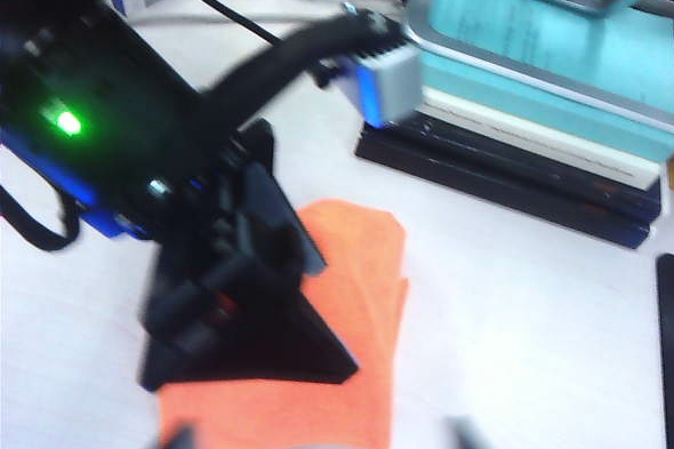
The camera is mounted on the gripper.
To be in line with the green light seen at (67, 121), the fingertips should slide 8.8cm left.
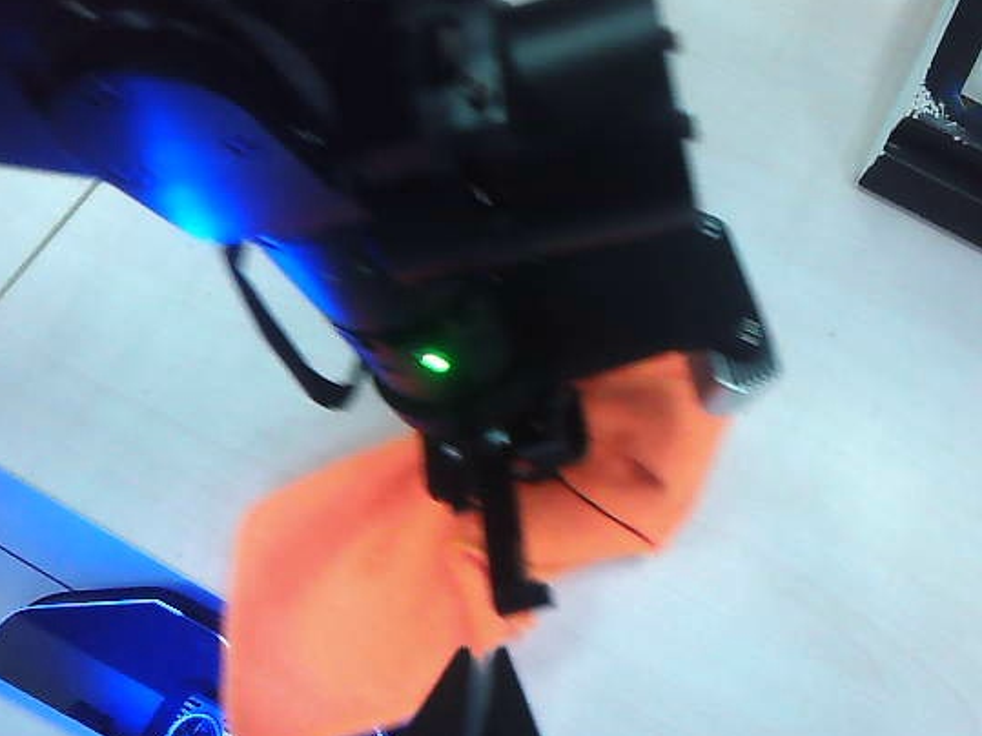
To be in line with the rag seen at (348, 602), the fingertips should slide 8.1cm left.
